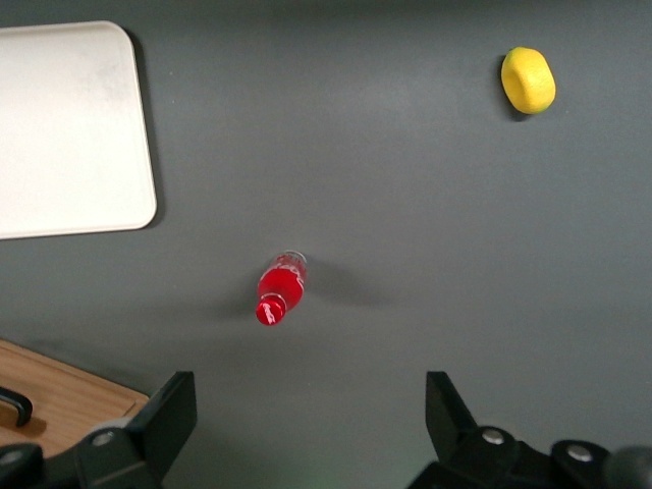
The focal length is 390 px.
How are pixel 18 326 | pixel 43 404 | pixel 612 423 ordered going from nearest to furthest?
pixel 43 404, pixel 18 326, pixel 612 423

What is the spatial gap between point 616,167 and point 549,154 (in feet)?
0.326

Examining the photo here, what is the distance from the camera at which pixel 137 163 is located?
540mm

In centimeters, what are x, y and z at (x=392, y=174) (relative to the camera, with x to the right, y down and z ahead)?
(8.6, -9.8, 54.5)

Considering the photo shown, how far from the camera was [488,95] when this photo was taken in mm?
527

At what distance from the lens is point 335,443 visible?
2.023 ft

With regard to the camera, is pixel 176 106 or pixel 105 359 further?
pixel 105 359

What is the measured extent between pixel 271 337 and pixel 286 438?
171 mm

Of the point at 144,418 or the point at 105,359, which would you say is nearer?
the point at 144,418

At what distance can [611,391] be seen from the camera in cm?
60.7

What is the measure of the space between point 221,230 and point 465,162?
354mm

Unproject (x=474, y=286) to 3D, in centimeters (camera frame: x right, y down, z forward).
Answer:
(21.1, 6.1, 57.5)

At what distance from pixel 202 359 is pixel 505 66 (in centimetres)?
58.7

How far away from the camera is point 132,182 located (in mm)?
545

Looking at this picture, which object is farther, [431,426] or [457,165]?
[457,165]

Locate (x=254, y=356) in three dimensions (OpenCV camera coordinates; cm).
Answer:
(-11.5, 16.7, 59.1)

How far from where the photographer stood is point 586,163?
54.4cm

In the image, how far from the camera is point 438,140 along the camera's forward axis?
1.762 ft

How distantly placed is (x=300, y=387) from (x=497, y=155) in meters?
0.445

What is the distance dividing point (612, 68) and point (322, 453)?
69.8 cm

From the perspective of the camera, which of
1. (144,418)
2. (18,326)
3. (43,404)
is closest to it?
(144,418)

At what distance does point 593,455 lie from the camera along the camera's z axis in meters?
0.087

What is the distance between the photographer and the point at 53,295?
1.876 feet
